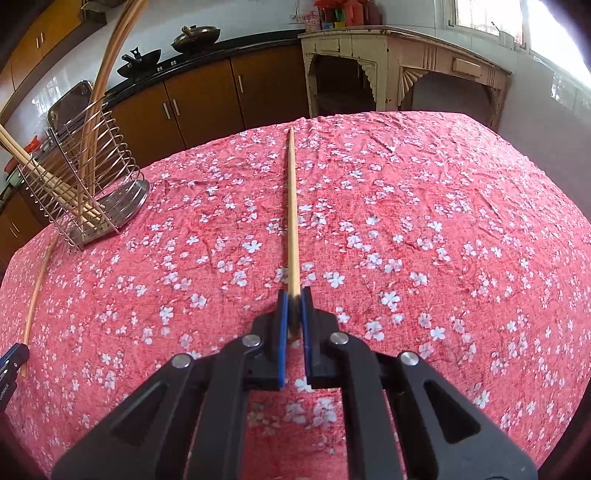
| lens-to-point at <238, 124> distance | 45.3 inches |
| the point at <305, 305> → the point at <171, 64> length | 57.5 inches |
| the point at <156, 259> depth from viewpoint | 6.1 inches |
| the point at <293, 88>–the point at <238, 124> distance | 14.9 inches |
| depth reading for the point at <293, 88> | 42.0 inches |
| the point at <199, 226> depth (from camera) | 6.8 inches |
| further back: the point at <171, 64> or the point at <451, 160> | The point at <171, 64> |
